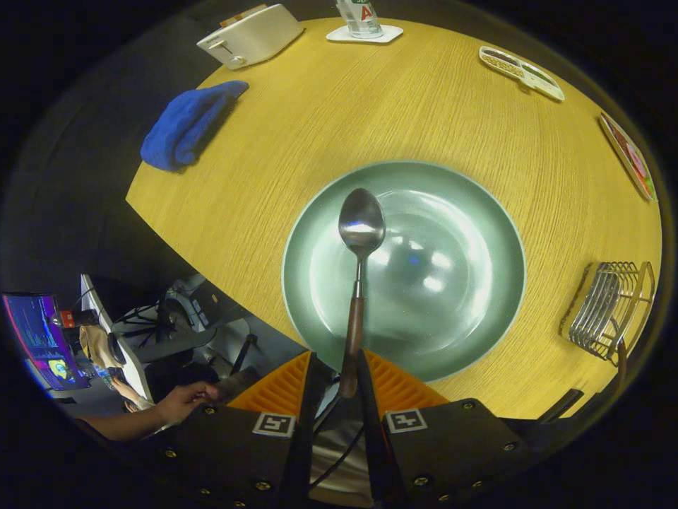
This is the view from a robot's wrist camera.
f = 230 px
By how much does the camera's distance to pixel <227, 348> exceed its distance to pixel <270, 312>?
88.9 centimetres
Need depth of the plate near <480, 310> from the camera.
16.8 centimetres
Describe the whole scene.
A gripper with orange fingers reaches over a light wooden table, with a spoon above a shallow green plate. A blue cloth, a pale toaster, a wire rack and a few other items sit around the table's edge. Off to the side, a person's arm and a lit screen can be seen in a darker area.
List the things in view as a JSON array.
["green plate", "spoon", "blue cloth", "toaster", "wire rack", "table", "gripper", "clear container on a white coaster", "white tray", "monitor", "person's hand"]
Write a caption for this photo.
A gripper holds a wooden-handled spoon over a green plate on a wooden table.
